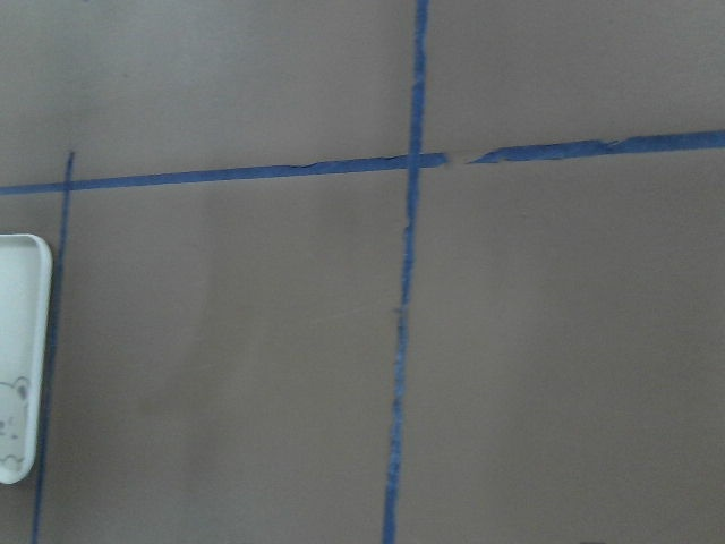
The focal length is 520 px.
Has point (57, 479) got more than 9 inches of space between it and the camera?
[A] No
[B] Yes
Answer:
B
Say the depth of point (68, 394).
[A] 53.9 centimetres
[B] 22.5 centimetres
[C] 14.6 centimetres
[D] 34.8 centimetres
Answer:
A
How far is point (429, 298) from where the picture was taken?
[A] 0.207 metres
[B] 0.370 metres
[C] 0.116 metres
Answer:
B
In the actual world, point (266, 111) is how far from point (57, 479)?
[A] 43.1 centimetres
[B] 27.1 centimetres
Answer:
A
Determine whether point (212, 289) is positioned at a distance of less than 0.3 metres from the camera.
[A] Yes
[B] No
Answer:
B
